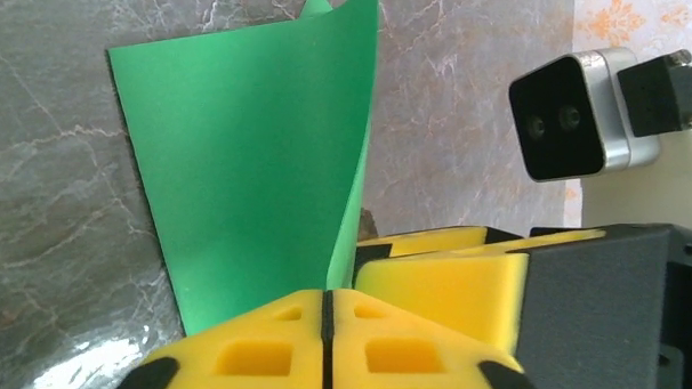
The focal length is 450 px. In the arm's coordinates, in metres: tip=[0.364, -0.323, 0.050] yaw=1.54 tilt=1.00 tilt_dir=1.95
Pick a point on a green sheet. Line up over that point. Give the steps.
Green sheet: pixel (249, 118)
Going straight down, the gripper lands at: (217, 274)
Offset right in the image ≈ 0.012 m
Offset up in the image ≈ 0.038 m
Image right, in the arm's axes = (cos(yaw), sin(yaw)) = (cos(1.54), sin(1.54)) = (0.031, 1.000)
Image up, in the arm's axes = (-sin(yaw), cos(yaw)) = (-1.000, 0.031)
Move = offset right * image right + offset up * image up = 0.012 * (0.031, 1.000) + 0.038 * (-1.000, 0.031) = (-0.038, 0.013) m
New position = tip + move = (0.364, -0.323) + (-0.038, 0.013) = (0.326, -0.310) m
Distance to move = sqrt((-0.038)^2 + 0.013^2) = 0.040 m
Already lined up (within 0.02 m)? 0.040 >= 0.02, so no
